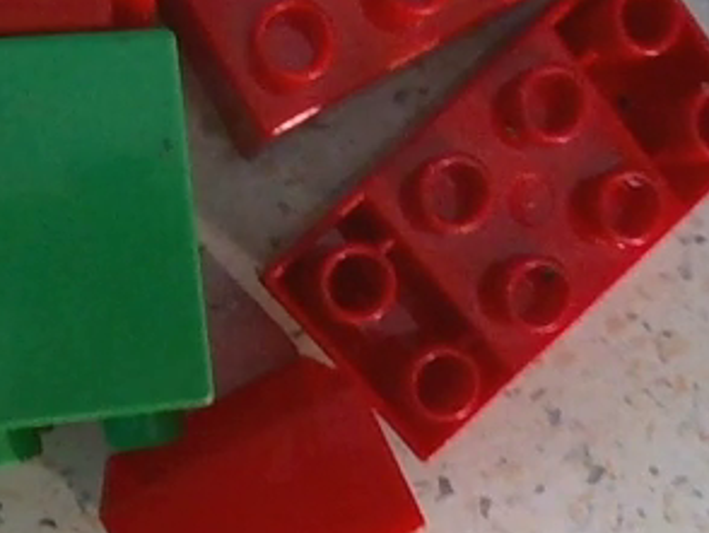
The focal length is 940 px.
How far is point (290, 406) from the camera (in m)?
0.104
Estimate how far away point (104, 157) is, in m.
0.094
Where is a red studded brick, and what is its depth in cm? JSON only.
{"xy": [529, 208], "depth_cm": 11.5}
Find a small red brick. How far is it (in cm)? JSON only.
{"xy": [256, 507], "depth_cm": 10.2}
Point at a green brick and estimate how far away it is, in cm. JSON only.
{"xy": [30, 230], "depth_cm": 9.3}
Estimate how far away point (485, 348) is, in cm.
11.8
